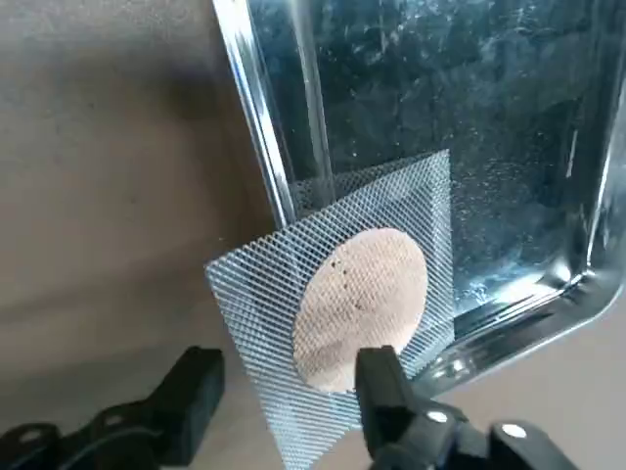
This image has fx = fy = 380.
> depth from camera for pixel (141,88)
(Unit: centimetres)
12.8 centimetres
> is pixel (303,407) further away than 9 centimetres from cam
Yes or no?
Yes
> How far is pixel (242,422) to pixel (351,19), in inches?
8.0 inches
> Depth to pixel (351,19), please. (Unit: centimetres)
14.0 centimetres
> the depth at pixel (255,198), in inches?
6.2 inches
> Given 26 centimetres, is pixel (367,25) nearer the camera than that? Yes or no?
Yes
